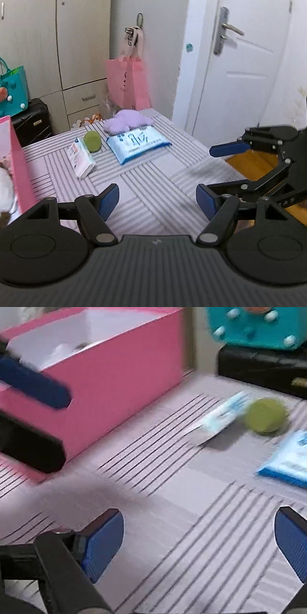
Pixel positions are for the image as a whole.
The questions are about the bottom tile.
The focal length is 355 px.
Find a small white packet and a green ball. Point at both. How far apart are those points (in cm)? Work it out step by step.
Small white packet: at (222, 420), depth ≈ 36.2 cm
Green ball: at (265, 415), depth ≈ 38.3 cm
Gap across the image ≈ 4.9 cm
Depth gap = 38.3 - 36.2 = 2.1 cm
Total distance = sqrt(gap across the image^2 + depth gap^2) = sqrt(4.9^2 + 2.1^2) = 5.3 cm
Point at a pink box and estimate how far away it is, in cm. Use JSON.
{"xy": [117, 373], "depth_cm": 39.5}
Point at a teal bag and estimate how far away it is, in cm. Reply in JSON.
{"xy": [265, 311], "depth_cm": 91.8}
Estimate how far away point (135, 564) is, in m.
0.252
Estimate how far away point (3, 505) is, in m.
0.302
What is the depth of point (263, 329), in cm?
96.5
